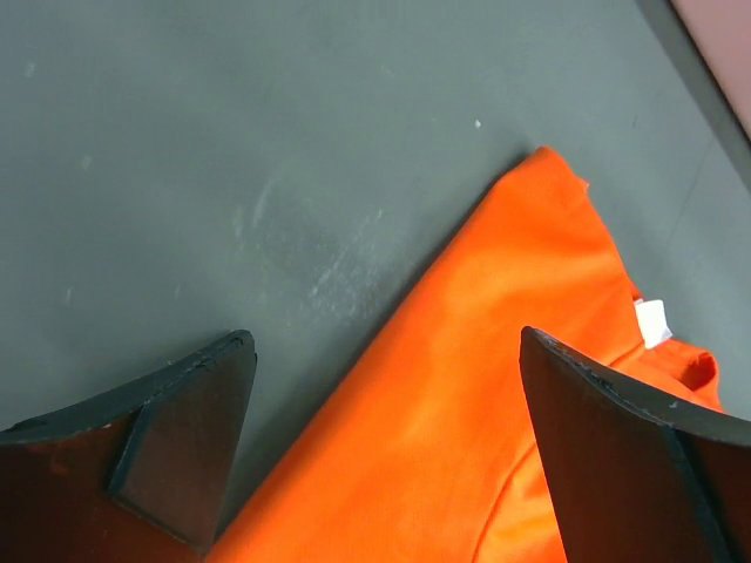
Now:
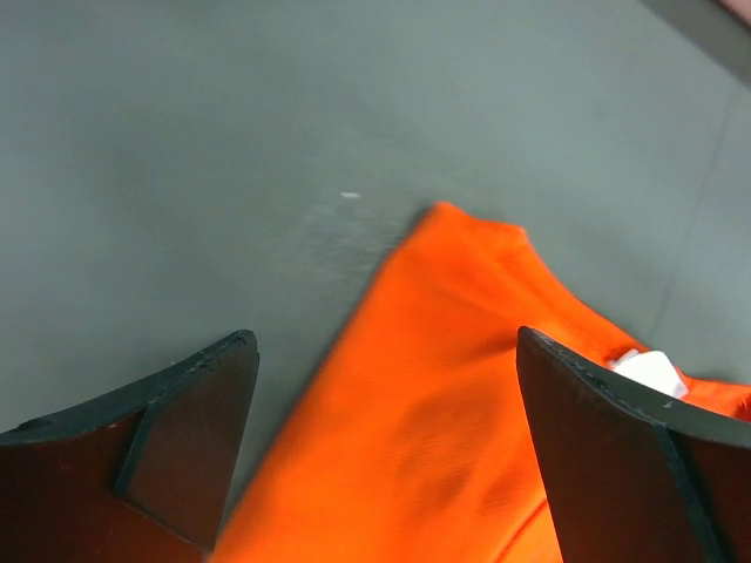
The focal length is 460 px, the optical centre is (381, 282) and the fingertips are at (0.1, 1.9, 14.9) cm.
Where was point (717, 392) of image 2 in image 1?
[680, 350]
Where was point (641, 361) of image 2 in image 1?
[645, 307]
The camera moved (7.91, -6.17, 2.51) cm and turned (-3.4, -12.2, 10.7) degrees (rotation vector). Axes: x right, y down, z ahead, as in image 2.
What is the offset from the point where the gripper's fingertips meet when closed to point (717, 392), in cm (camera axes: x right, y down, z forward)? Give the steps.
Match in image 1: (680, 350)
Lens distortion: small
Corrected for the turn = (680, 350) rotated by (3.4, 12.2, -10.7) degrees = (849, 255)
Shift in y = 255 − 392 = -137 px
Pixels from centre = 255 − 282 = -27 px
Depth = (focal length × move down − pixels from centre × move ahead) / shift = (460 × (-6.17) − (-27) × 2.51) / (-137) = (-2838.2 − (-67.77)) / (-137) = -2770.43 / (-137) = 20.2 cm
Right of the camera ≈ 15.0 cm
Down from the camera ≈ 4.9 cm
From the fingertips = (right, down, depth) − fingertips = (15.0, 4.9, 20.2) − (0.1, 1.9, 14.9) = (14.9, 3.0, 5.3) cm
If I closed now, would that point be between the fingertips? no
